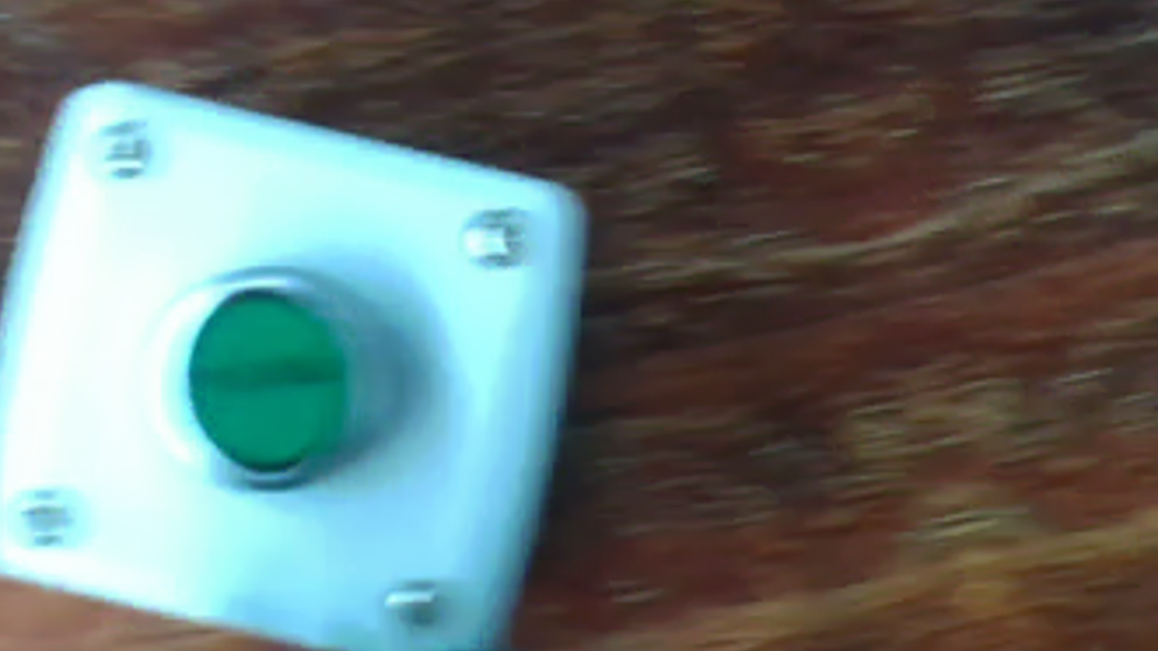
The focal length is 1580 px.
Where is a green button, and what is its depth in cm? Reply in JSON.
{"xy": [267, 369], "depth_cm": 20.5}
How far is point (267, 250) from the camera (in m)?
0.215
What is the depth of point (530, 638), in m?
0.286
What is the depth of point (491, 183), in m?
0.218
